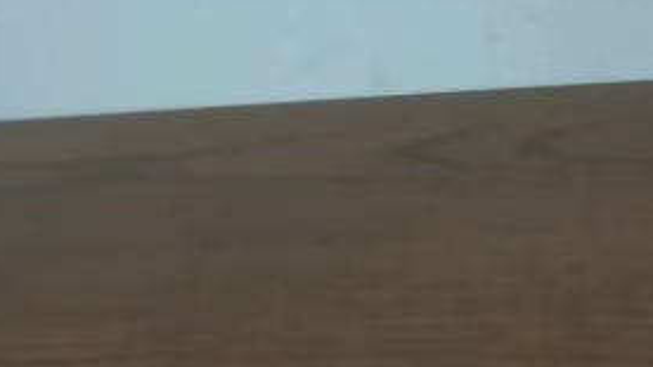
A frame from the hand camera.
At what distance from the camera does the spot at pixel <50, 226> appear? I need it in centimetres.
52.0
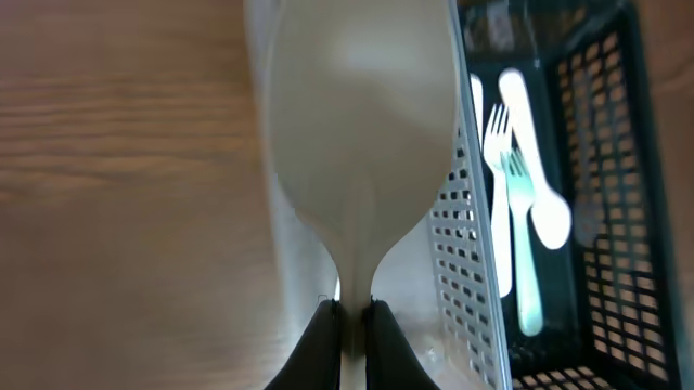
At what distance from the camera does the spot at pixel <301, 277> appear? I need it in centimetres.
29.1
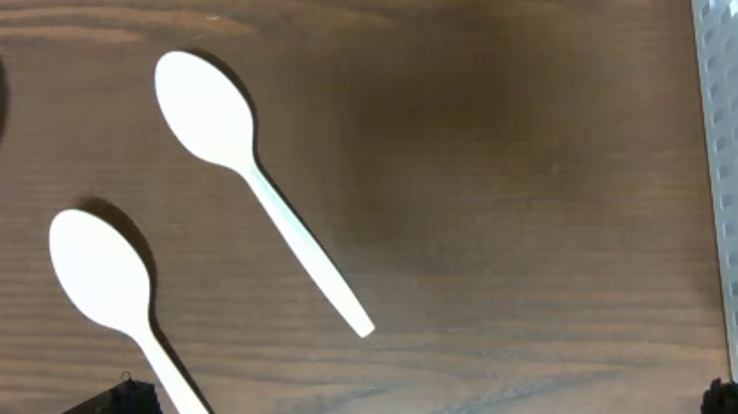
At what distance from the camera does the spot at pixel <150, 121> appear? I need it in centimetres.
31.0
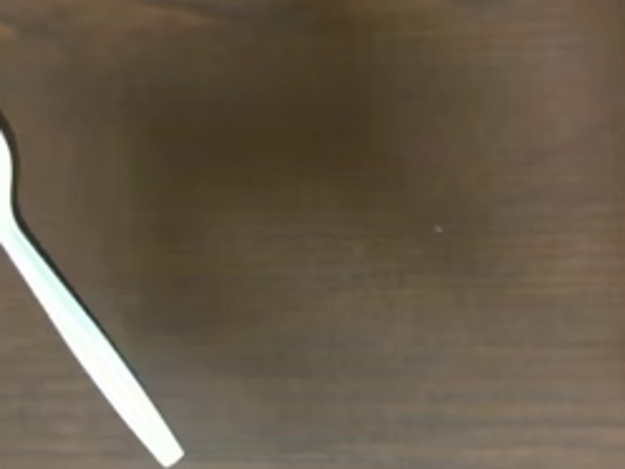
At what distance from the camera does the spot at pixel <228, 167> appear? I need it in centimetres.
29.4
